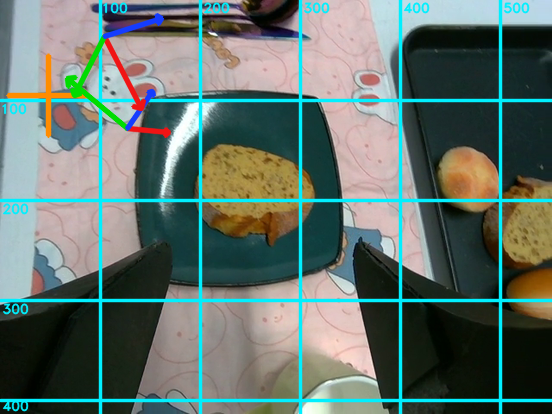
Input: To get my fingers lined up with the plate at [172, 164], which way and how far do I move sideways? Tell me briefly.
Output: The off-center distance of the plate at [172, 164] from the gripper centerline is 0.089 metres left.
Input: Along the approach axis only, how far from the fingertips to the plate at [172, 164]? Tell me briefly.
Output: The gripper's remaining advance to be level with the plate at [172, 164] is 0.145 metres.
